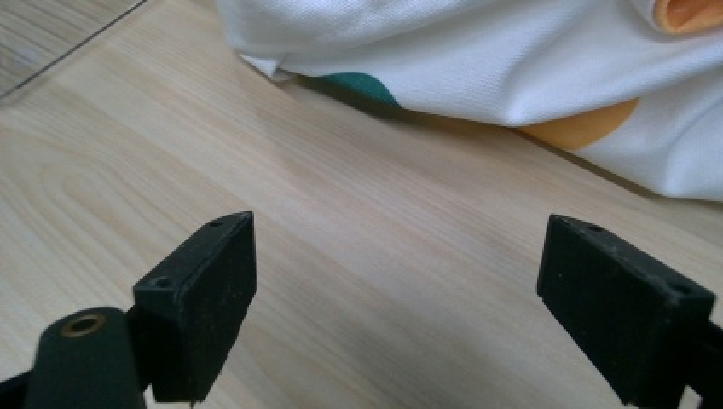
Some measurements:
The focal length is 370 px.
the spot at pixel (497, 380) depth	11.9 centimeters.
the spot at pixel (655, 72) distance from lens	11.9 centimeters.
the spot at pixel (636, 207) distance to camera	14.7 centimeters.
measured distance the spot at pixel (636, 207) to the spot at pixel (295, 341)	14.2 centimeters.
the spot at pixel (176, 334) z-depth	6.2 centimeters.
the spot at pixel (295, 341) camera distance	12.7 centimeters.
3D dist the spot at pixel (444, 159) to the spot at pixel (655, 72)	7.6 centimeters.
real distance the spot at pixel (176, 334) to the spot at pixel (497, 380)	10.1 centimeters.
